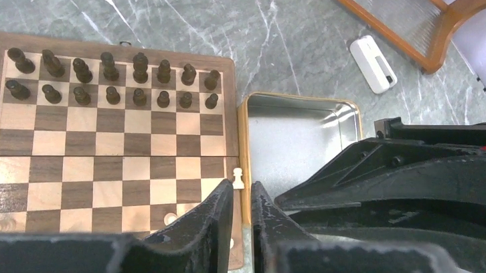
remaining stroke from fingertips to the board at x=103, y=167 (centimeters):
11.1
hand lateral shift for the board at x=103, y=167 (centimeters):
left: 16.8
